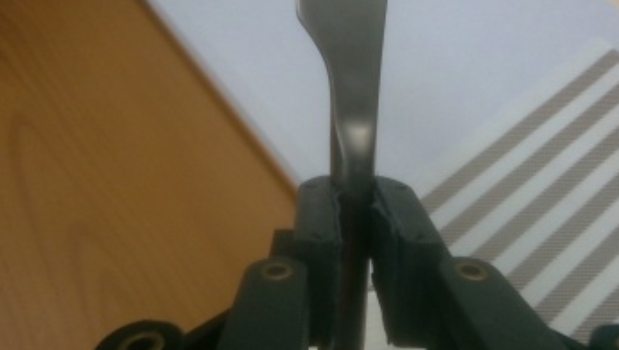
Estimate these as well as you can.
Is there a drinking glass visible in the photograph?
No, there is not.
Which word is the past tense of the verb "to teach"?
Taught.
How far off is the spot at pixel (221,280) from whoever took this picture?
22.9 cm
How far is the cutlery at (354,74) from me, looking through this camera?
8.0 cm
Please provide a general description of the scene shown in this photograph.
Two dark gripper fingers hold a shiny metal utensil that resembles a table knife. Behind it are a brown wood-grain surface on the left, a plain pale surface, and an area with grey-brown and white stripes on the right.
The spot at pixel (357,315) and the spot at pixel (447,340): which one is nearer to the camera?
The spot at pixel (447,340)
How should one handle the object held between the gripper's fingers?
Grip it firmly and avoid any sharp edge.
